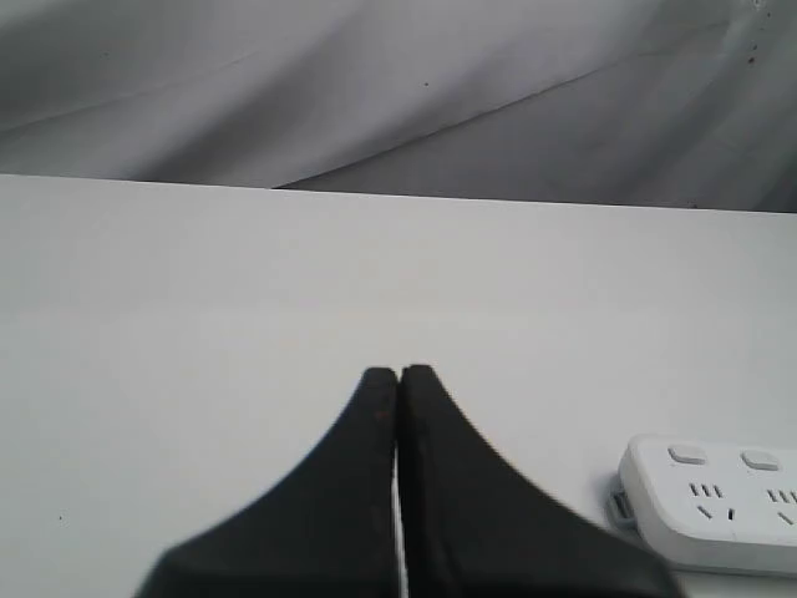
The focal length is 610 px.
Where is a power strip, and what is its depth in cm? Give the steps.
Location: (710, 500)
Edges: (701, 569), (713, 444)
Size in pixels = √((713 - 701)² + (569 - 444)²) = 126 px
Actual size ≈ 6.7 cm
Depth = focal length × actual size / size in pixels = 610 × 6.7 / 126 = 32.4 cm
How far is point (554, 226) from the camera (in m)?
0.67
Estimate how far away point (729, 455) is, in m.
0.34
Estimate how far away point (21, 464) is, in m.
0.34
